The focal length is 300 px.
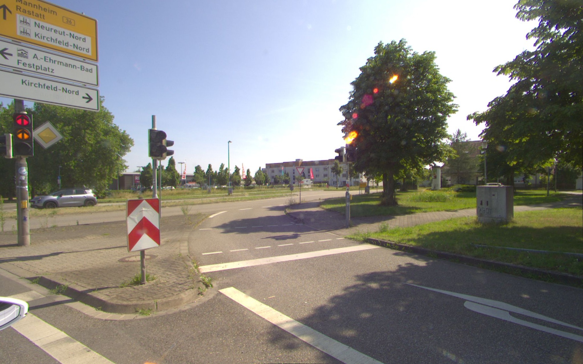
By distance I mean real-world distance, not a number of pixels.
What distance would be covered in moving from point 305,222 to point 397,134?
7845mm

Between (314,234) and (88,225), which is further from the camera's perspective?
(88,225)

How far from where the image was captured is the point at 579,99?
26.9ft

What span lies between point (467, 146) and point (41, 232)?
66.5 meters

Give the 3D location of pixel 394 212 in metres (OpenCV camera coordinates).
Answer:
(5.15, 1.22, 14.93)

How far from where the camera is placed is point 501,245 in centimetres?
658

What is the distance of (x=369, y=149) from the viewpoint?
1742 cm

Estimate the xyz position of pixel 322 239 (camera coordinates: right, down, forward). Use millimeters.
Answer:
(944, 1563, 9328)

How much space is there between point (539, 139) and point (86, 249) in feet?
44.1

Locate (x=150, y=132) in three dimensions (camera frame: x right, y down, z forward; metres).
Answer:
(-3.90, -1.47, 8.19)

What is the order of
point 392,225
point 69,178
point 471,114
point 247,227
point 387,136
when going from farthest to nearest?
1. point 69,178
2. point 387,136
3. point 247,227
4. point 392,225
5. point 471,114

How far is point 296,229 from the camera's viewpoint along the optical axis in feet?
38.5

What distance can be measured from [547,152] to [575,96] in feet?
6.39

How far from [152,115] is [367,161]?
12523 millimetres

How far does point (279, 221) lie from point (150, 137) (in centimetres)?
748

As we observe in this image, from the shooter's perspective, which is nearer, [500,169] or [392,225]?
[392,225]

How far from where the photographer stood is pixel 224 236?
9880 mm

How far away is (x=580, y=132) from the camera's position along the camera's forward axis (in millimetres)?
6939

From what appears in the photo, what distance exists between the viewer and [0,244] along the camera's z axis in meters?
8.14

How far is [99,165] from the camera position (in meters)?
42.6

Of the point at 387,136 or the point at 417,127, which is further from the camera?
the point at 417,127

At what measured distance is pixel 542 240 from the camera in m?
7.35

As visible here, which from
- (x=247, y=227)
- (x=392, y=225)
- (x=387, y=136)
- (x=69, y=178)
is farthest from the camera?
(x=69, y=178)
